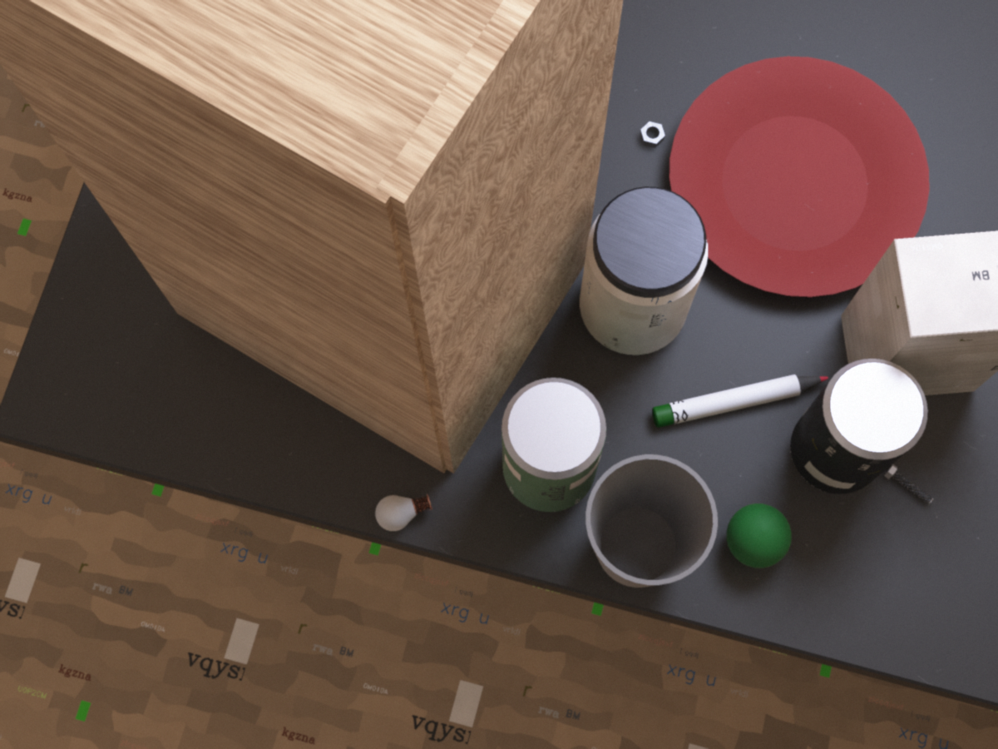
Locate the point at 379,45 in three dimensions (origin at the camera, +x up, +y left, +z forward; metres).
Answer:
(0.129, 0.047, 0.575)

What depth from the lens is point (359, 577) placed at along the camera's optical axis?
1.683 m

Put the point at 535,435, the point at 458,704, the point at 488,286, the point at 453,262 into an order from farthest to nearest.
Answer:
the point at 458,704
the point at 535,435
the point at 488,286
the point at 453,262

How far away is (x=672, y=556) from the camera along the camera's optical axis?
1018 millimetres

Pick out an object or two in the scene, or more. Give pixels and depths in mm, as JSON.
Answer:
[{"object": "ball", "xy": [758, 535], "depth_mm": 982}, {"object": "jar", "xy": [642, 270], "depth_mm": 933}]

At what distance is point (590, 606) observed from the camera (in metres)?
1.672

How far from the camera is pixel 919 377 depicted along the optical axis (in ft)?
3.278

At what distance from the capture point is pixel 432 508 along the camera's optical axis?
3.388ft

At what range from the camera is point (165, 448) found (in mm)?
1046

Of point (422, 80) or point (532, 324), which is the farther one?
point (532, 324)

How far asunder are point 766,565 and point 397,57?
0.538 meters

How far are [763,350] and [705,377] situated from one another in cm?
4.7

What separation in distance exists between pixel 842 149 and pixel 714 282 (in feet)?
0.472

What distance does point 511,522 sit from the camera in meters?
1.030

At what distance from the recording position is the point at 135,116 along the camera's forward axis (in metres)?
0.647

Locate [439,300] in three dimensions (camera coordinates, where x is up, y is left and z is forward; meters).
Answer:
(0.035, 0.028, 0.701)

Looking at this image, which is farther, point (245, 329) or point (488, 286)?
point (245, 329)

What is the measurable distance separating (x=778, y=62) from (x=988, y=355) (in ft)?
0.939
